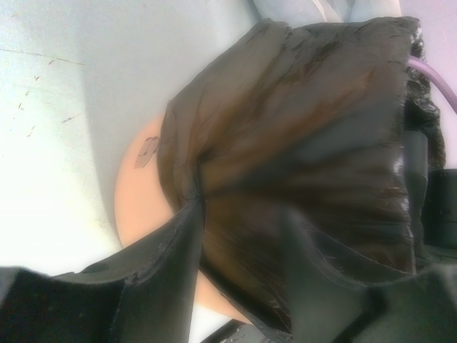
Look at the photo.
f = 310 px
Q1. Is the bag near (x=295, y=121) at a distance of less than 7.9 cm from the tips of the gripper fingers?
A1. Yep.

